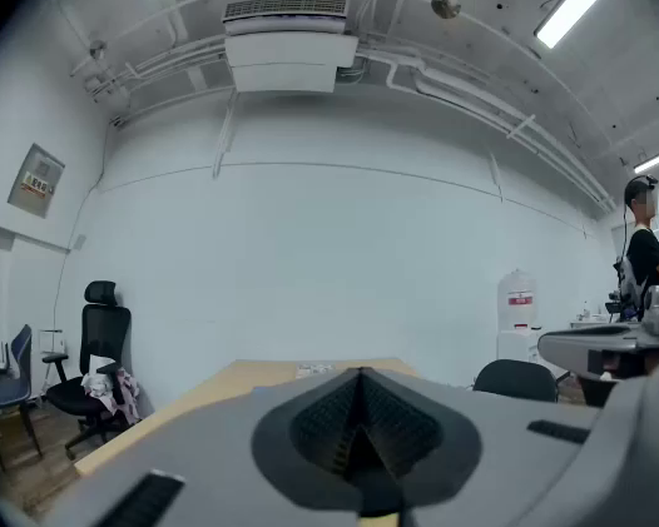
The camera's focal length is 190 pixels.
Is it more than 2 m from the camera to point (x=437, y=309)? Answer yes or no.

no

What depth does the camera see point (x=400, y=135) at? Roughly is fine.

1.6 m

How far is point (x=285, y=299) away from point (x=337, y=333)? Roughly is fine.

0.4 m

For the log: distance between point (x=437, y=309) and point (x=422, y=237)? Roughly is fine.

0.6 m

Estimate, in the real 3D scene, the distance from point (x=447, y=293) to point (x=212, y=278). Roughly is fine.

1.7 m

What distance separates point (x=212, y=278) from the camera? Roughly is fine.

1.2 m

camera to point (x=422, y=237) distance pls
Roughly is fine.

1.3 m

